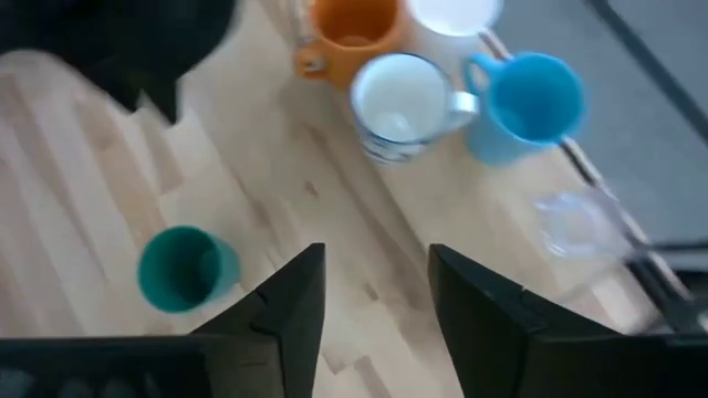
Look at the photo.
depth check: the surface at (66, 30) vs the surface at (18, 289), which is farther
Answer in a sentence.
The more distant is the surface at (18, 289).
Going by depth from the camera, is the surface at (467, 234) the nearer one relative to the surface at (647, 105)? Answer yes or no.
yes
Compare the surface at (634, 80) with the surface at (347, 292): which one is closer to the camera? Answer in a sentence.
The nearer one is the surface at (347, 292).
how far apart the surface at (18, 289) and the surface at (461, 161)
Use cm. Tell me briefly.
Best guess: 53.2 cm.
